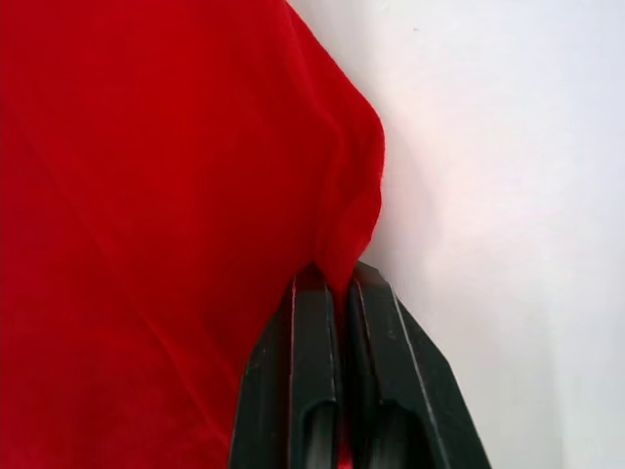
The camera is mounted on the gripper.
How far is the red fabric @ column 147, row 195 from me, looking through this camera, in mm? 100 millimeters
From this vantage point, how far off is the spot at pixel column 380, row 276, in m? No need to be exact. 0.08 meters
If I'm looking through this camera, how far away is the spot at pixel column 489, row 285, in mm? 96 millimeters
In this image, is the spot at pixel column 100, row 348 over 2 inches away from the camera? Yep
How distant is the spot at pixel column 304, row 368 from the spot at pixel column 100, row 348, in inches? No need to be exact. 3 inches
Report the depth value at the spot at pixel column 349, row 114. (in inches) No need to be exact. 4 inches
